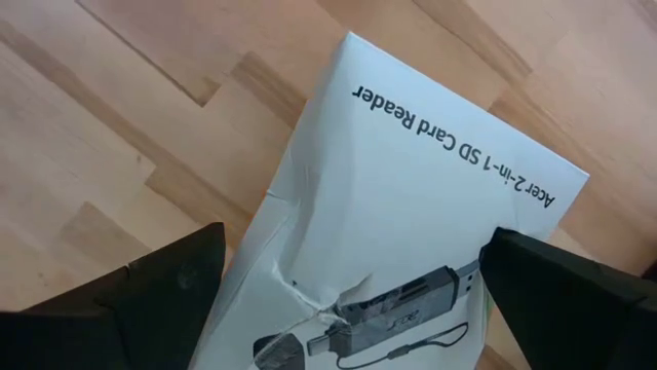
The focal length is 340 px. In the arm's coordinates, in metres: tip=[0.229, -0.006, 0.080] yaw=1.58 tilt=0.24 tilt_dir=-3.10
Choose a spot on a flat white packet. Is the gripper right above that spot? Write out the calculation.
Flat white packet: pixel (412, 195)
Spot straight below the gripper: (359, 241)
Gap right in the picture: about 0.012 m
Gap up in the picture: about 0.018 m
Picture right, in the arm's axes = (cos(yaw), sin(yaw)) = (cos(1.58), sin(1.58)) = (-0.009, 1.000)
Picture up, in the arm's axes = (-sin(yaw), cos(yaw)) = (-1.000, -0.009)
Move = gap right * picture right + gap up * picture up = 0.012 * (-0.009, 1.000) + 0.018 * (-1.000, -0.009) = (-0.018, 0.012) m
Target = tip + move = (0.229, -0.006) + (-0.018, 0.012) = (0.211, 0.006) m
Distance to move = sqrt((-0.018)^2 + 0.012^2) = 0.022 m
Lined up (within 0.02 m)? 0.022 >= 0.02, so no
